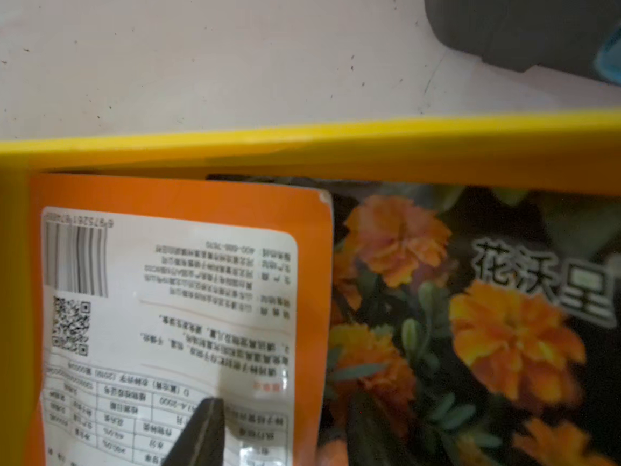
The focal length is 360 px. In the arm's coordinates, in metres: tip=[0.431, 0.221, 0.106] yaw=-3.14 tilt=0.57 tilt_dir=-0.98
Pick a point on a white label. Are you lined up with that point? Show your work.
White label: at (170, 323)
Going straight down, the gripper lands at: (284, 417)
Offset right in the image ~ -0.033 m
Offset up in the image ~ 0.020 m
Image right, in the arm's axes = (cos(yaw), sin(yaw)) = (cos(-3.14), sin(-3.14)) = (-1.000, -0.002)
Image up, in the arm's axes = (-sin(yaw), cos(yaw)) = (0.002, -1.000)
Move = offset right * image right + offset up * image up = -0.033 * (-1.000, -0.002) + 0.020 * (0.002, -1.000) = (0.033, -0.020) m
Goal = tip + move = (0.431, 0.221) + (0.033, -0.020) = (0.464, 0.201) m
Length of the move = sqrt(0.033**2 + (-0.020)**2) = 0.039 m
Lined up (within 0.02 m)? 0.039 >= 0.02, so no
